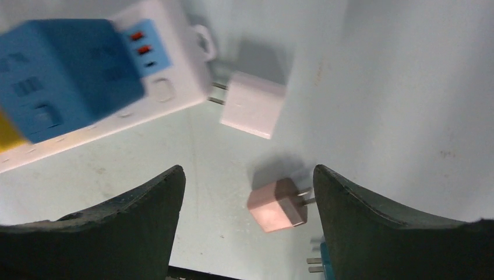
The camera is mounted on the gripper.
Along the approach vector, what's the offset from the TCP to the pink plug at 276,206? 16 millimetres
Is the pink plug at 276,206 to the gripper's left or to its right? right
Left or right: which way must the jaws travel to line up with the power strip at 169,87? left
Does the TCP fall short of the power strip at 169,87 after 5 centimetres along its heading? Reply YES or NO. YES
